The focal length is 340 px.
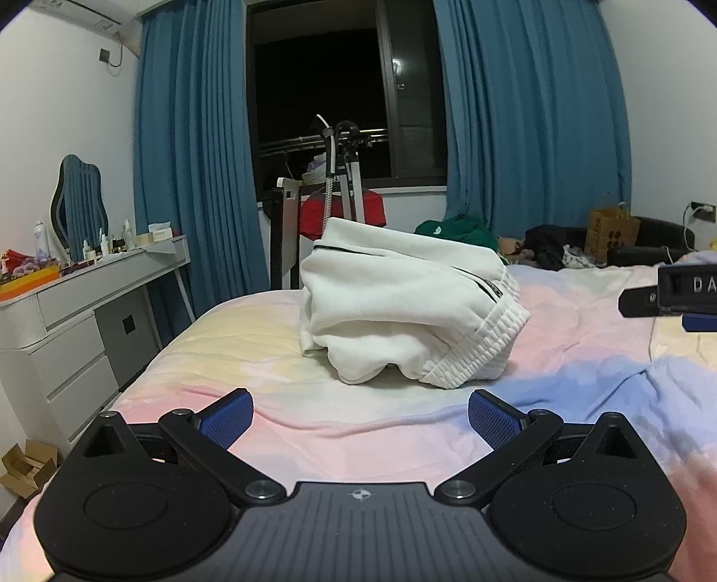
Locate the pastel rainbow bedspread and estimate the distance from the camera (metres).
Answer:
(560, 372), 0.364 metres

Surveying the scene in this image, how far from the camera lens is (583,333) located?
447 mm

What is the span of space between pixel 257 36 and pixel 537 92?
1.78m

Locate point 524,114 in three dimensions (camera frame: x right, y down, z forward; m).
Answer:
(0.912, -1.121, 1.508)

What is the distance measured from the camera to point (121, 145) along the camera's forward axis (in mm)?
1437

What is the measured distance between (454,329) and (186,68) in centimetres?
219.9

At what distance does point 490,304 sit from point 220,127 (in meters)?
1.86

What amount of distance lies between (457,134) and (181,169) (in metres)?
1.56

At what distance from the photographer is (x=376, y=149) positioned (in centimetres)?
185.6

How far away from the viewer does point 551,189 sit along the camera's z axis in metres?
1.62

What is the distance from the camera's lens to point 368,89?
170.0 cm

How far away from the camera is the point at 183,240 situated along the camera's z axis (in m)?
1.65

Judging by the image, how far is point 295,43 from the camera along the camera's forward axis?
5.230ft

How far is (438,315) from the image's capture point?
0.33m

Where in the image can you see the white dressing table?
(67, 314)

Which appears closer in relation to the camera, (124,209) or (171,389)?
(171,389)

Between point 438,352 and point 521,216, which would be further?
point 521,216

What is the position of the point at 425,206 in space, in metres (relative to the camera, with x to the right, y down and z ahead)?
(0.337, -0.577, 1.774)

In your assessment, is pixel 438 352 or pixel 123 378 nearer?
pixel 438 352
